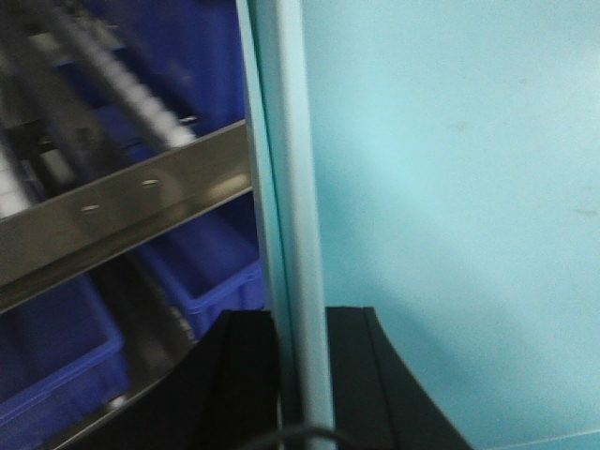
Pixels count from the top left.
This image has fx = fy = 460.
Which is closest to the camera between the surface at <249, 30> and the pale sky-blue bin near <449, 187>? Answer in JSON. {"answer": "surface at <249, 30>"}
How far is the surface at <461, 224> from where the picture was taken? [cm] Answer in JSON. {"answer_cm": 15.9}
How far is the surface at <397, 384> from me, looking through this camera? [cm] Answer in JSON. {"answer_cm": 7.7}
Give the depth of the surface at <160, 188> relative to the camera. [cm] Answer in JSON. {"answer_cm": 42.0}
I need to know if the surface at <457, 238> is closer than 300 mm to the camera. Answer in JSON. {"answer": true}
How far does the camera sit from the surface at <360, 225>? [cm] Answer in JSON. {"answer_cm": 15.1}
